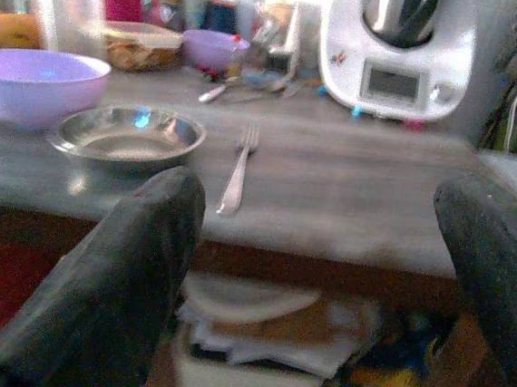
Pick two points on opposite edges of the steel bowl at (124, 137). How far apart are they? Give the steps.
True span ≈ 13.4 cm
Edge pixels: (58, 124), (192, 151)
Span in pixels = √((192 - 58)² + (151 - 124)²) = 137 px
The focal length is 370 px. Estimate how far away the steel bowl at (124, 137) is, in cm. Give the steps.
Distance from the camera = focal length · true span / span in pixels = 370 · 13.4 / 137 = 36.2 cm
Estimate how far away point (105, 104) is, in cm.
49.0
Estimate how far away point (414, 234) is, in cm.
33.1
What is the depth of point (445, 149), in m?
0.58
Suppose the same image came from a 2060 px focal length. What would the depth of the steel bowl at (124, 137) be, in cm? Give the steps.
Distance from the camera = focal length · true span / span in pixels = 2060 · 13.4 / 137 = 201.5 cm
